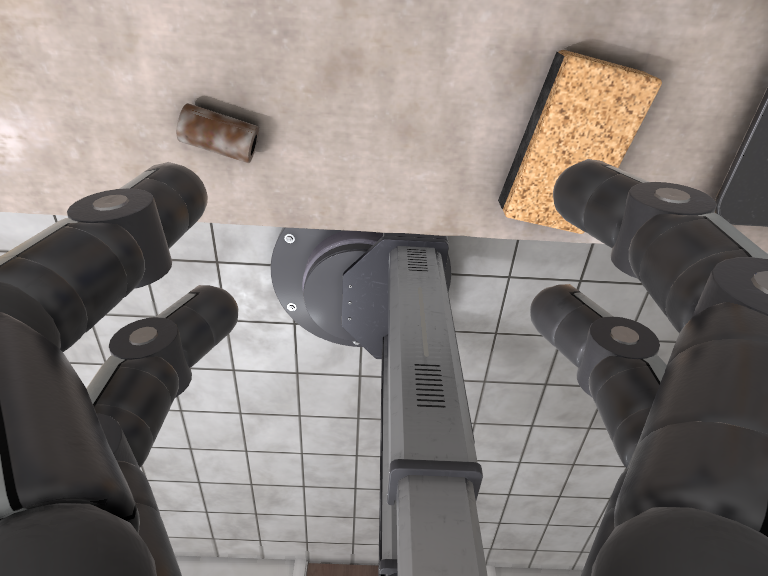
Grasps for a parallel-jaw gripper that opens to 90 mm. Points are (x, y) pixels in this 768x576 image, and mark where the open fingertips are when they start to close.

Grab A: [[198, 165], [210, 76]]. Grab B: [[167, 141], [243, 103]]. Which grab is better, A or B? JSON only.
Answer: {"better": "A", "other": "slips"}

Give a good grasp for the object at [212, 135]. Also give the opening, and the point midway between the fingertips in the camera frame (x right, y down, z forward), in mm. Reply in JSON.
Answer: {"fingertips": [[217, 160], [227, 95]], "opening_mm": 47, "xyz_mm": [-112, -110, 343]}

